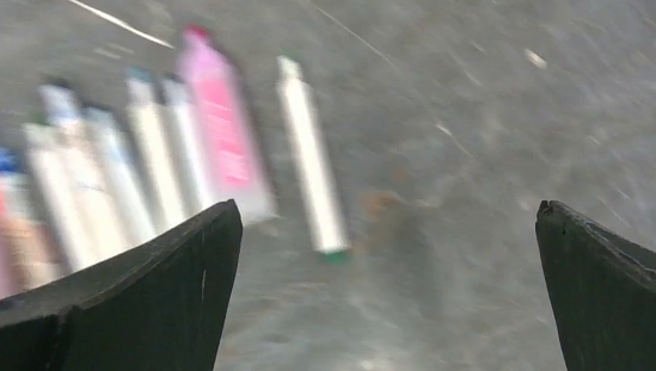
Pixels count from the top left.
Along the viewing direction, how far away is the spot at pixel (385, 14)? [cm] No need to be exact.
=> 28 centimeters
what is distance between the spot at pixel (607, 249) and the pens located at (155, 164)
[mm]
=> 207 millimeters
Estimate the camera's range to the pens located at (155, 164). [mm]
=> 252 millimeters
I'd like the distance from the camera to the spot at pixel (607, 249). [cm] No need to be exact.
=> 10 centimeters
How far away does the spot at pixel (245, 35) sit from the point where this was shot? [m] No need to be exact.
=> 0.27 meters
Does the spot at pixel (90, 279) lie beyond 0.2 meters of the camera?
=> nope
